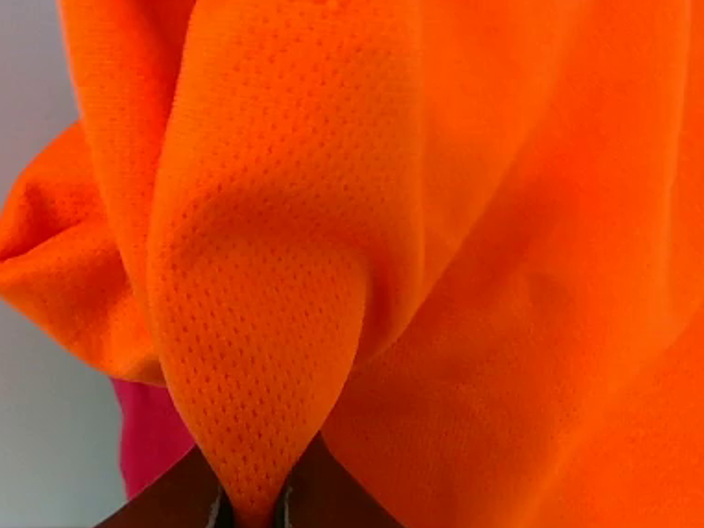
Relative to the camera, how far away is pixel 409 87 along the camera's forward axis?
9.8cm

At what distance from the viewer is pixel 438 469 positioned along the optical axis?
0.171m

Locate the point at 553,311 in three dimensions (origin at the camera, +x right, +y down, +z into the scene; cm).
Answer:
(4.8, 1.2, 17.7)

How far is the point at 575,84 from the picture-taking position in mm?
178

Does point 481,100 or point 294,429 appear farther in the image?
point 481,100

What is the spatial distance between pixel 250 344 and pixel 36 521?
0.911 ft

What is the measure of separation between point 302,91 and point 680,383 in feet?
0.520

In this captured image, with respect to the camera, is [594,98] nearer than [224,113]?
No

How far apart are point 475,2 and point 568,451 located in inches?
4.37

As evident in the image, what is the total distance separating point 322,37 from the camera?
9.1 cm

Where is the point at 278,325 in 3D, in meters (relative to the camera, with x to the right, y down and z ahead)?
(-0.010, 0.008, 0.092)

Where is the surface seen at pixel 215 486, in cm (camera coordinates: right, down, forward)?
(-1.8, 3.0, 9.3)

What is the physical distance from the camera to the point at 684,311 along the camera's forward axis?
200 millimetres

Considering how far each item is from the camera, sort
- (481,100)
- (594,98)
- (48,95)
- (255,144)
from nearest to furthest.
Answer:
(255,144)
(481,100)
(594,98)
(48,95)

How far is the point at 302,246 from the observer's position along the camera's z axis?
9.4 cm

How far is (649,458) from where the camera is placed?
20.1 centimetres

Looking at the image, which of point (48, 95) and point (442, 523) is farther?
point (48, 95)

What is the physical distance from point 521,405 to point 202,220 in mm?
113

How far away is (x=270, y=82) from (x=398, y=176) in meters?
0.021

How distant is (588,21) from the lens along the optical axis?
0.588 ft

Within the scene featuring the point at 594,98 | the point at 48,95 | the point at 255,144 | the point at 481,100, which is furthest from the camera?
the point at 48,95

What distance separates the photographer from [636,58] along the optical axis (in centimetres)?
18.4

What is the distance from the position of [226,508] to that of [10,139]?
225 mm
